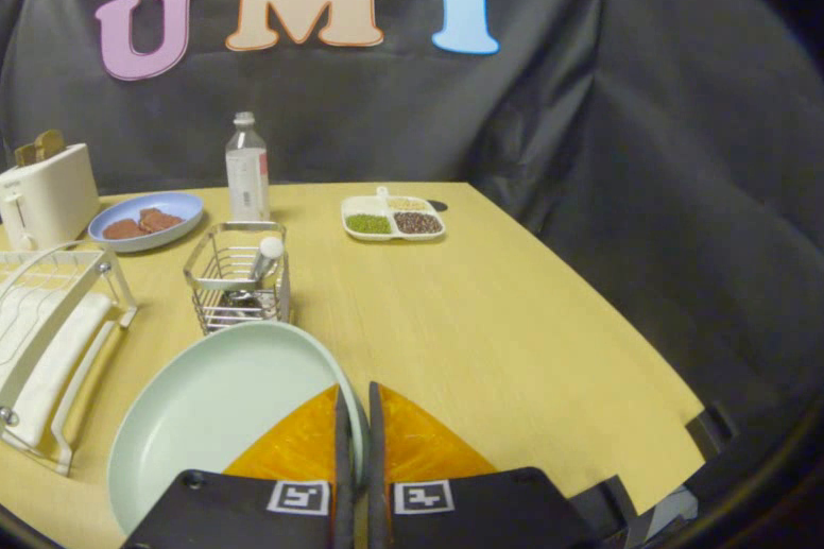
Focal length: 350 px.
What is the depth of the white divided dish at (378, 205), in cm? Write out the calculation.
True span ≈ 16.1 cm
Edges: (341, 213), (436, 213)
Span in the image = 436 - 341 = 95 px
Distance from the camera = focal length * true span / span in the image = 350 * 16.1 / 95 = 59.3 cm
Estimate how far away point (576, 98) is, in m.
0.745
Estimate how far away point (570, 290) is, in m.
0.405
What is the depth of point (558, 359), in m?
0.301
